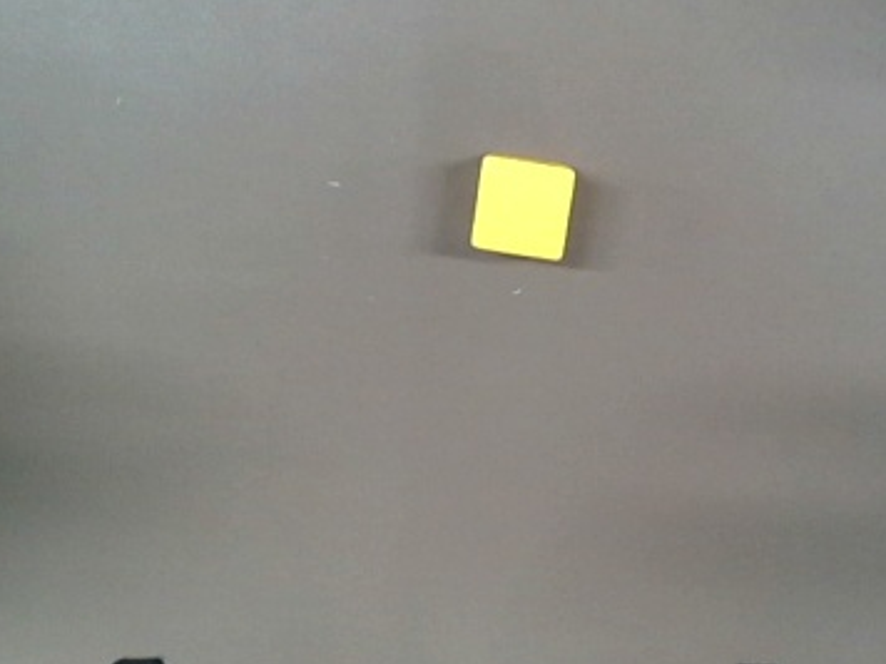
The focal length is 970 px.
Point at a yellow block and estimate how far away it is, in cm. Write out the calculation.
Location: (526, 197)
Endpoints: (515, 255), (530, 160)
Size in the image = sqrt((530 - 515)**2 + (255 - 160)**2) = 96 px
Actual size ~ 5.1 cm
Distance from the camera = focal length * actual size / size in the image = 970 * 5.1 / 96 = 51.5 cm
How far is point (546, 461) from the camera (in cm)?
59.4
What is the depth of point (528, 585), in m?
0.612
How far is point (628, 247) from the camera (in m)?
0.565
